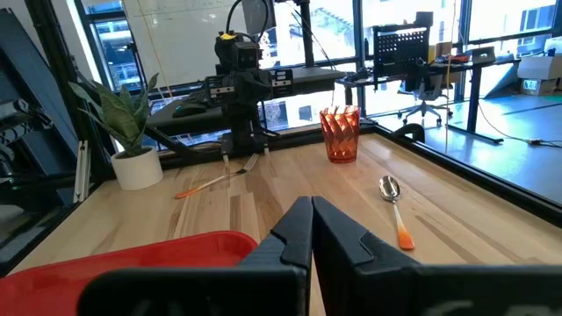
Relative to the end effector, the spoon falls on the right.
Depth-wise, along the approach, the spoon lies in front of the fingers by 33.7 cm.
